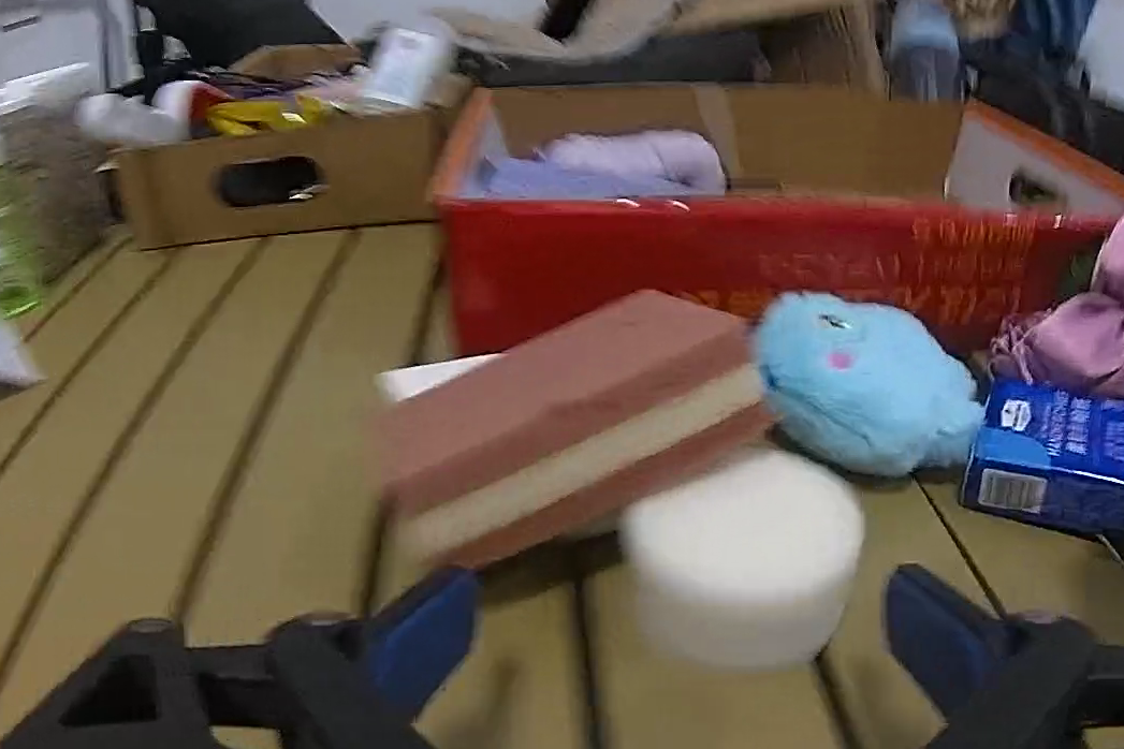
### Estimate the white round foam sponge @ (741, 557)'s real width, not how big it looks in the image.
57 mm

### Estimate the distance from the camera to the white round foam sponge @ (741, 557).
188 mm

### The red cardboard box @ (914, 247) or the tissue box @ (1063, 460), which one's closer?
The tissue box

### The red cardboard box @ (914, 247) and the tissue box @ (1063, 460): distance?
112 mm

